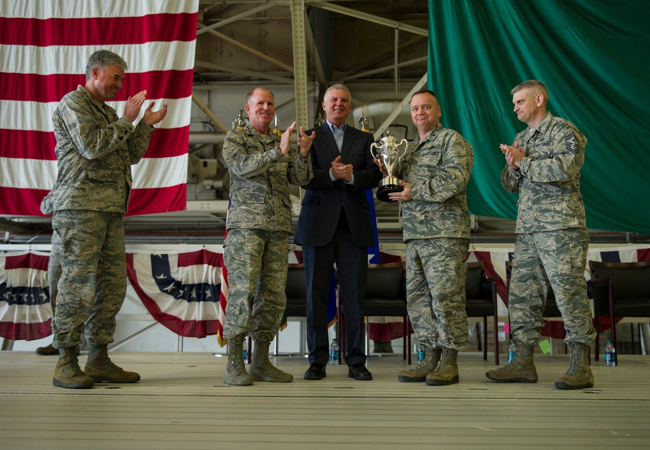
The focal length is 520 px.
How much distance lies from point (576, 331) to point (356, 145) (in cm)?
155

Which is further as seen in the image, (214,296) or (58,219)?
(214,296)

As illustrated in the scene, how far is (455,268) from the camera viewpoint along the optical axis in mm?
2725

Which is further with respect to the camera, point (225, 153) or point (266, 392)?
point (225, 153)

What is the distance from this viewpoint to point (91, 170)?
2.64 m

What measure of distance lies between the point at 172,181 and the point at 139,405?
3440 mm

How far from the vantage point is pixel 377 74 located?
34.1 ft

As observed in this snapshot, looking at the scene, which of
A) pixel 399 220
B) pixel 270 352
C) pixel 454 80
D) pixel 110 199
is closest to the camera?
pixel 110 199

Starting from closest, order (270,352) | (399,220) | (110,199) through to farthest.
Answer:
(110,199) < (270,352) < (399,220)

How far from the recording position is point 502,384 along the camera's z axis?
2662mm

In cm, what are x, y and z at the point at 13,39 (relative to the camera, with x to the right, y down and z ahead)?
(-319, -190, 535)

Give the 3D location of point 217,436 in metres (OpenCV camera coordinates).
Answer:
(-0.30, 0.60, 1.48)

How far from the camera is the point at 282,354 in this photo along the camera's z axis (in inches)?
198

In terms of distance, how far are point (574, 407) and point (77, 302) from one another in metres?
2.22

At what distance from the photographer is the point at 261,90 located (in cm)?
280

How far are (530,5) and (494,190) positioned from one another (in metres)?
1.86

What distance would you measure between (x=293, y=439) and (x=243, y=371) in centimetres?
122

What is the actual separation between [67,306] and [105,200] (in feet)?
1.80

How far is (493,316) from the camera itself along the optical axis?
4586 mm

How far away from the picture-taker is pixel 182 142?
5152 mm

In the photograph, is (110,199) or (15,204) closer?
(110,199)

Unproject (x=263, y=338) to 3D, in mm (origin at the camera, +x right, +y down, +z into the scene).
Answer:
(-325, 603, 2781)

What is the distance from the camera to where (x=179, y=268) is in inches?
259
